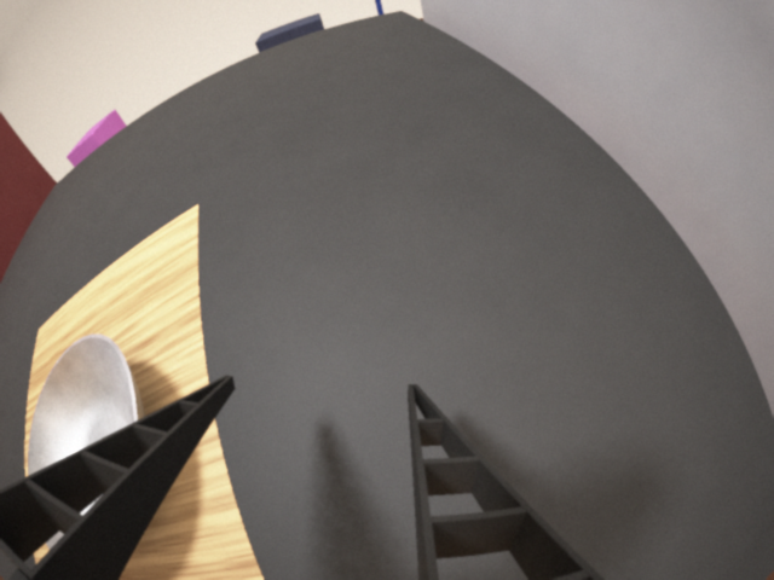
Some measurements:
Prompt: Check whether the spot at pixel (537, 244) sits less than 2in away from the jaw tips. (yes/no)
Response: no

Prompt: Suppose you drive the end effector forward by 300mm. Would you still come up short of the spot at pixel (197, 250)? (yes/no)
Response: no

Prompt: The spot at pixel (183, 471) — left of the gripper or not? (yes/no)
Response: yes

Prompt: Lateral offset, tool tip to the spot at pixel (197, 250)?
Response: left: 14.2cm

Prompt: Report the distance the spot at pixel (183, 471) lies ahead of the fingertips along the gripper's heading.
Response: 1.6cm

